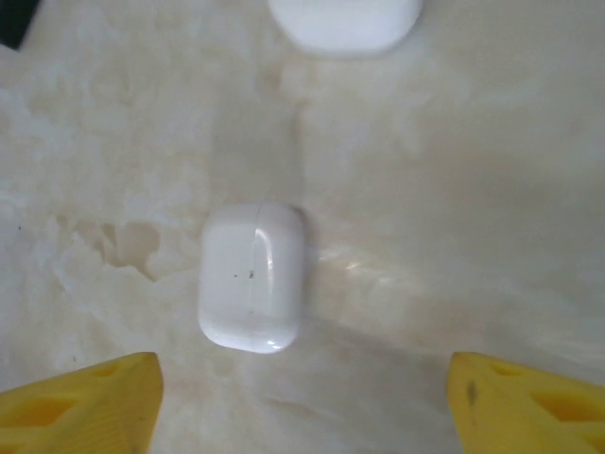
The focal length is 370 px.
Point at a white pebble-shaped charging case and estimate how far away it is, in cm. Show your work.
Location: (252, 243)
Opposite edges: (247, 350), (257, 205)
Apparent size = sqrt((257 - 247)^2 + (350 - 205)^2) = 145 px
Real size: about 5.7 cm
Distance from the camera = focal length * real size / apparent size = 370 * 5.7 / 145 = 14.5 cm
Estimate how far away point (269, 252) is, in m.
0.14
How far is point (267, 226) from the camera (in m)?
0.14
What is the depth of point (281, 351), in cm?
15.7
